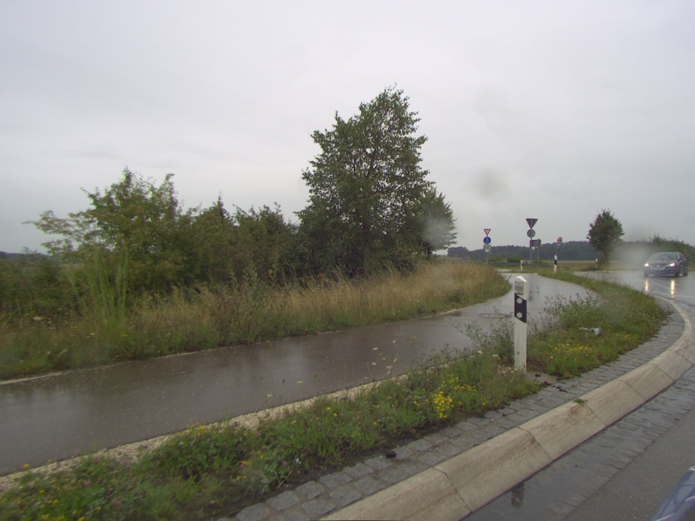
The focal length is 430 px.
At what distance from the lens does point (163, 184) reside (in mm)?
11625

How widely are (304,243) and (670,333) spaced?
10.1 meters

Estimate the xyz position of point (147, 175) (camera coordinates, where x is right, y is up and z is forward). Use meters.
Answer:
(-5.18, 2.13, 11.31)

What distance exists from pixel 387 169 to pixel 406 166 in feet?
2.10

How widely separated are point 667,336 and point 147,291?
34.5 ft

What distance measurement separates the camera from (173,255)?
9977 millimetres

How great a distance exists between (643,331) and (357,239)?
363 inches

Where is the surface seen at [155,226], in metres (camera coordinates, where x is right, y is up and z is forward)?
(-4.82, 0.82, 10.95)

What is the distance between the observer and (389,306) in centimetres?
837

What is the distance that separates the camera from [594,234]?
45004mm

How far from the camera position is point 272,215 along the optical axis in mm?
16304

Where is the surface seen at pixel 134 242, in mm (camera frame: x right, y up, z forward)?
(-4492, 367, 9196)

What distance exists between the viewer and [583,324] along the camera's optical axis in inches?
276

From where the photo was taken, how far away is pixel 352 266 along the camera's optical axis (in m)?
18.5

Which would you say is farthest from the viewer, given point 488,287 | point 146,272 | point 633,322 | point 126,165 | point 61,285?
point 488,287

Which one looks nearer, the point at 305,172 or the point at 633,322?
the point at 633,322

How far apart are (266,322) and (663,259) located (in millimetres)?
26605

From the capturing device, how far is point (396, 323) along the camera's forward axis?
8.02 meters

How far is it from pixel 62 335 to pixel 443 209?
29561mm

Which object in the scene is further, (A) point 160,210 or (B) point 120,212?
(A) point 160,210

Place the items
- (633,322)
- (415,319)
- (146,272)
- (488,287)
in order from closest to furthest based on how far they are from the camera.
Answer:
1. (633,322)
2. (415,319)
3. (146,272)
4. (488,287)

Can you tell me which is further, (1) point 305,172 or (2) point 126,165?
(1) point 305,172

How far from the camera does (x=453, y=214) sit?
34.1 metres
